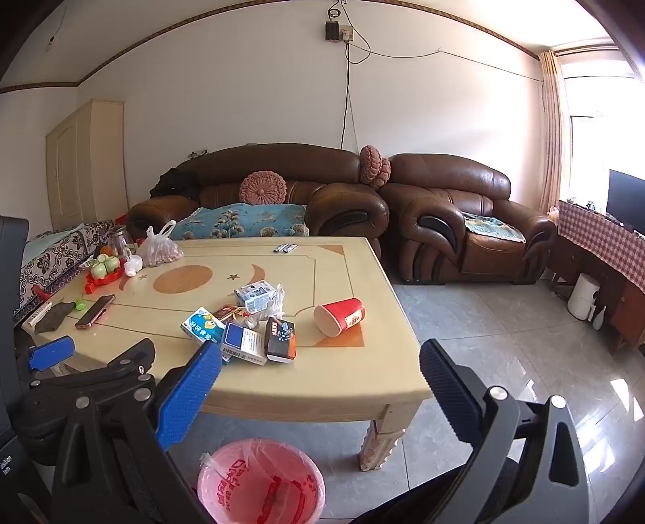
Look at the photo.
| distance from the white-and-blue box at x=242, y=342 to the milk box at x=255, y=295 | 15.7 cm |
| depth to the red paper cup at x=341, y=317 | 46.4 cm |
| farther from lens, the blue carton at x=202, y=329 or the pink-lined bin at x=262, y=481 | The pink-lined bin |
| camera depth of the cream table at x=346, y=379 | 38.9 cm |
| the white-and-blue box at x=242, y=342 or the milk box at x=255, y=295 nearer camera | The white-and-blue box |
